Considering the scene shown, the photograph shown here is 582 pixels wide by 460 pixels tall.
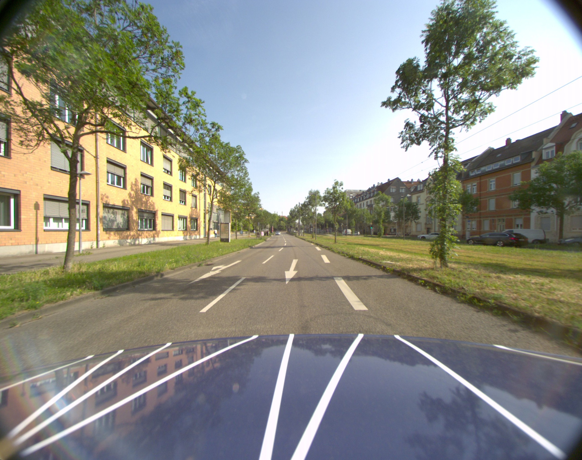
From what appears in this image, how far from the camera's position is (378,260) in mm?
9777

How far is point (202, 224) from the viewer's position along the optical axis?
34540 mm

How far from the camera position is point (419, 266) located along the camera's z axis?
27.5 feet

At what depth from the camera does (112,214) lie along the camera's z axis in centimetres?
1629

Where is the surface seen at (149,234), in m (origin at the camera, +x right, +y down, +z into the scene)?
(-14.34, 0.22, 20.61)

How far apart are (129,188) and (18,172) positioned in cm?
761

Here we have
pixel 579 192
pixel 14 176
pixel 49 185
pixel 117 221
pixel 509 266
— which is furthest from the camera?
pixel 579 192

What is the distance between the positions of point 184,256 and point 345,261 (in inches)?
350

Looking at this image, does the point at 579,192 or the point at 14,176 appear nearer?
the point at 14,176

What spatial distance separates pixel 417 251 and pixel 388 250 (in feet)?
6.71

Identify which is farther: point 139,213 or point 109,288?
point 139,213

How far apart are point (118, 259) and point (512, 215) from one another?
49218 millimetres

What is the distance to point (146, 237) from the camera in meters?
20.0

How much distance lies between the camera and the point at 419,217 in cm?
5462

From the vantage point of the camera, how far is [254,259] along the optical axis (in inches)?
482

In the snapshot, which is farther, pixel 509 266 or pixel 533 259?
pixel 533 259

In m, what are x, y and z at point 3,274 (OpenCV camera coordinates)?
(-9.93, 1.43, 7.02)

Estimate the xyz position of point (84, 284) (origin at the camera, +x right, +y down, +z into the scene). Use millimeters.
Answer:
(-5930, 1487, 5826)

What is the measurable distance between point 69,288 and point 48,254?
1005cm

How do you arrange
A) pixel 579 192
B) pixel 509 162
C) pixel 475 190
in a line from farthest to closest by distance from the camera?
pixel 475 190 → pixel 509 162 → pixel 579 192

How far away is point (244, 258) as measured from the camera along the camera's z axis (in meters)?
12.6

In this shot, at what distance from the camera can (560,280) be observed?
628 centimetres

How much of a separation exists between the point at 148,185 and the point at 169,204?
12.7 feet
